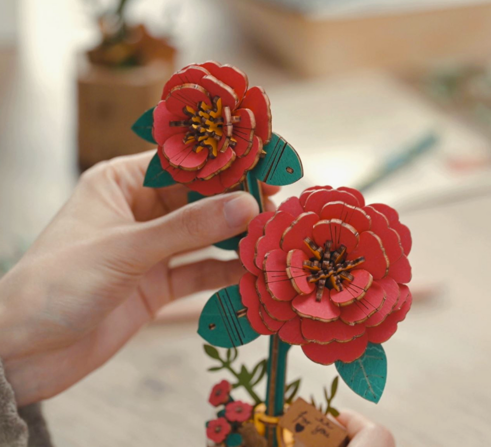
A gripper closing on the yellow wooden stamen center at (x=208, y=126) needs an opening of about 2.6 cm.
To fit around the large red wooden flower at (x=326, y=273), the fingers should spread 6.9 cm.
